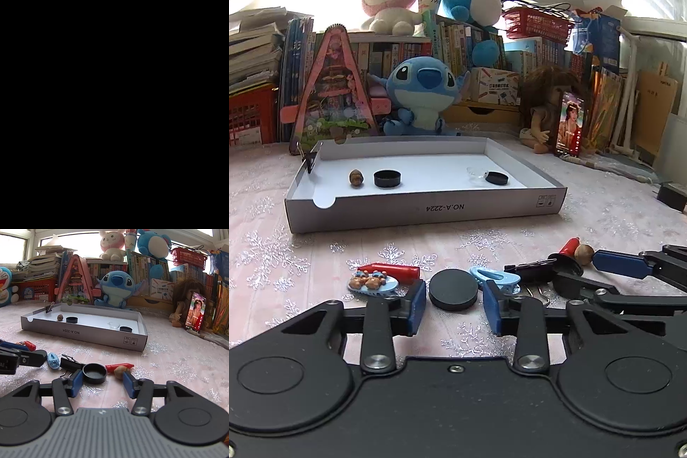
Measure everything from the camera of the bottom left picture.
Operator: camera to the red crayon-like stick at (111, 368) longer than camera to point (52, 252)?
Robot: no
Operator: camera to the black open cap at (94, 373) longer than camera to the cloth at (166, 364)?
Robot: no
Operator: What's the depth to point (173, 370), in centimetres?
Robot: 21.0
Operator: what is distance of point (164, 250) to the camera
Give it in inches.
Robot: 22.0
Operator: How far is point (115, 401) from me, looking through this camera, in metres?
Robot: 0.141
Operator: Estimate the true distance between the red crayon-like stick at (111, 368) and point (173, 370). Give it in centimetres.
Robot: 11.1
